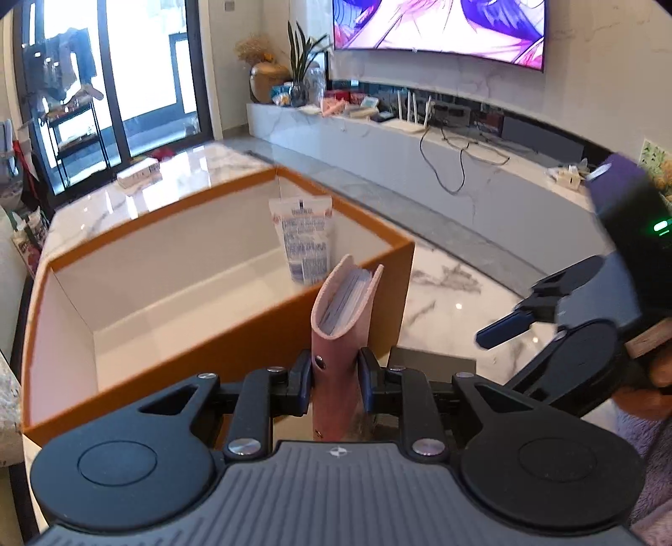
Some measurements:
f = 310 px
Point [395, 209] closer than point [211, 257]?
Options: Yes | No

No

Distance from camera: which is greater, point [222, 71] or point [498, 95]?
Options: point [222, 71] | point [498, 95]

point [222, 71]

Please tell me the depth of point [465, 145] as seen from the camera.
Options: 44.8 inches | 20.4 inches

44.8 inches

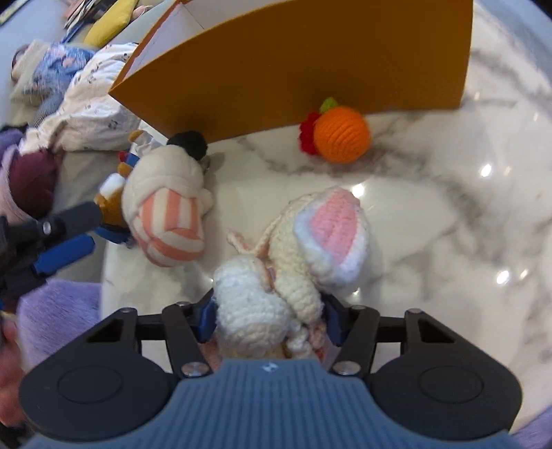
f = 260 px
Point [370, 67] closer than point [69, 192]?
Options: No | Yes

Yes

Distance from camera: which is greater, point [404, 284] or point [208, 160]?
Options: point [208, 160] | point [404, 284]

point [208, 160]

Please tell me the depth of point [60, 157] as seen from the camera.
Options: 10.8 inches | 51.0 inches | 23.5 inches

23.5 inches

